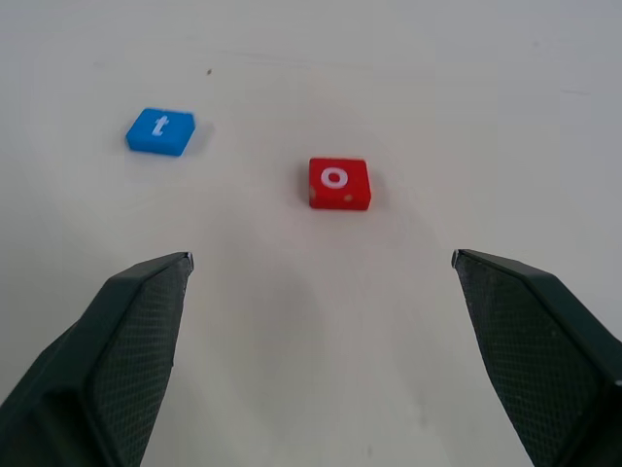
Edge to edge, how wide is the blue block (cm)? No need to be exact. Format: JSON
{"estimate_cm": 4}
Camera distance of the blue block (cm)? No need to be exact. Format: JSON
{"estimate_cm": 23}
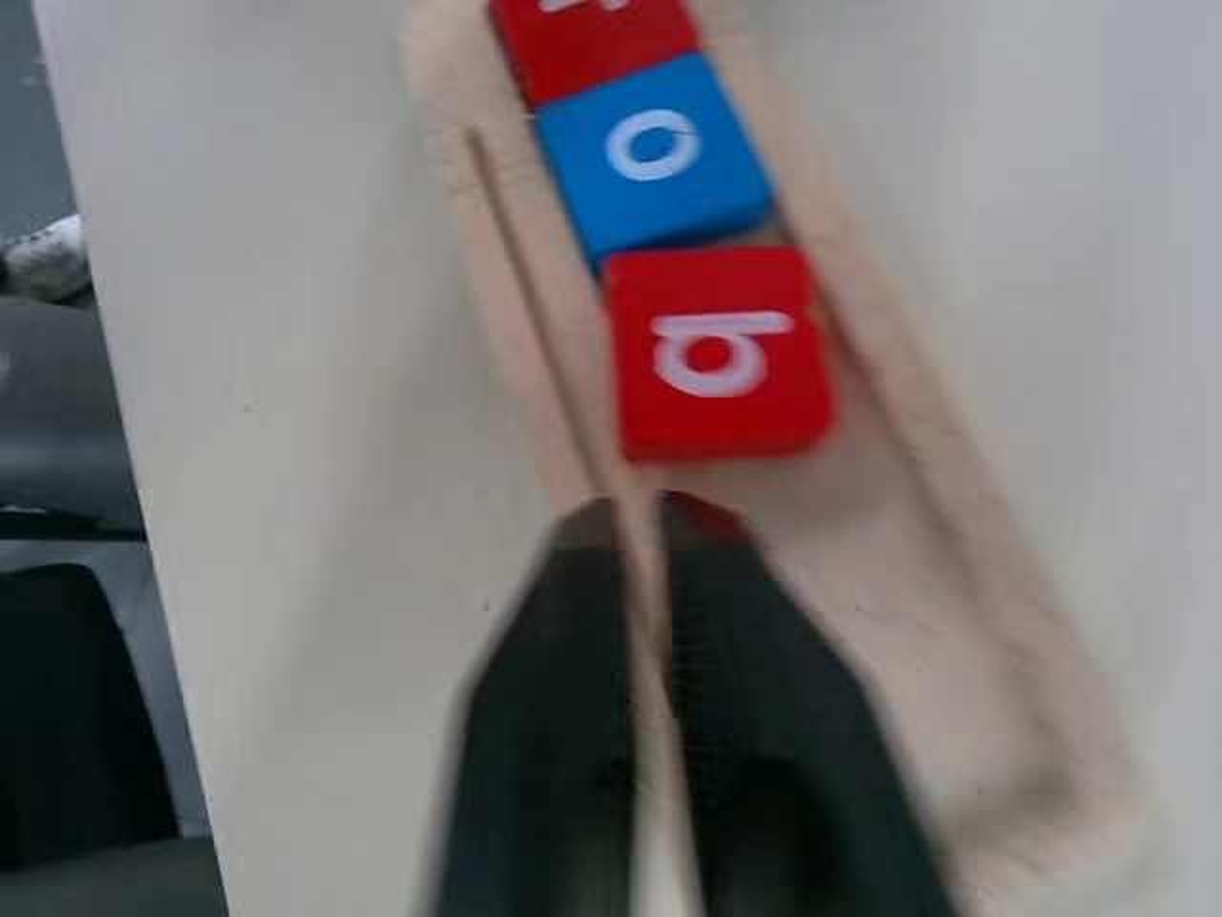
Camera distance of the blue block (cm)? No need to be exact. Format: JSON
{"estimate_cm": 12}
